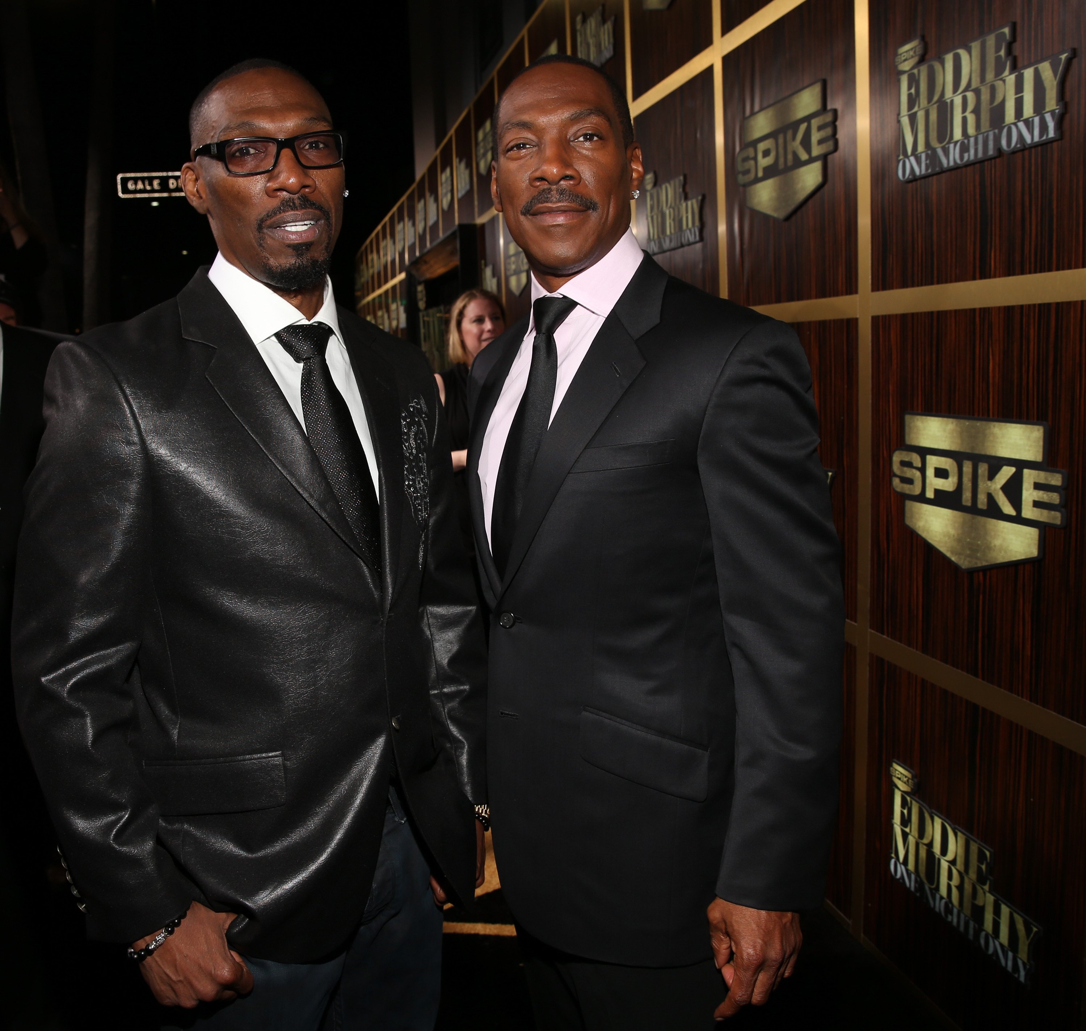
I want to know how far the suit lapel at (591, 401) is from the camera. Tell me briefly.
1.112 m, roughly.

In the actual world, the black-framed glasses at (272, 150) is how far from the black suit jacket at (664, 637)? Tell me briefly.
roughly 0.634 m

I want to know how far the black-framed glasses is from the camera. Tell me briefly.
Somewhere near 1.205 m.

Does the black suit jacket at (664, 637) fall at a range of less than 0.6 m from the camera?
no

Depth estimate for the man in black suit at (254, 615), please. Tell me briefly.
1.093 m from the camera.

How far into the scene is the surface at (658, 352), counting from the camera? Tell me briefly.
I'd say 1.102 m.

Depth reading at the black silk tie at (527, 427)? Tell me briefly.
Around 1.166 m.

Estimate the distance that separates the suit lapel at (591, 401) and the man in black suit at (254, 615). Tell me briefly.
Somewhere around 0.373 m.

